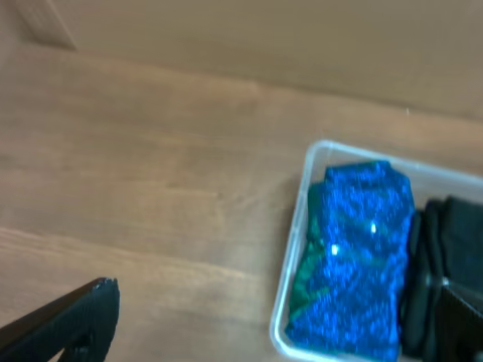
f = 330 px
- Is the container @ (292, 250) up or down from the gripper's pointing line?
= down
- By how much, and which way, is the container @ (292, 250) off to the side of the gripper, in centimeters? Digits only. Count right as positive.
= 2.0
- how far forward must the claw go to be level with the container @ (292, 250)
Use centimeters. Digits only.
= 25.0
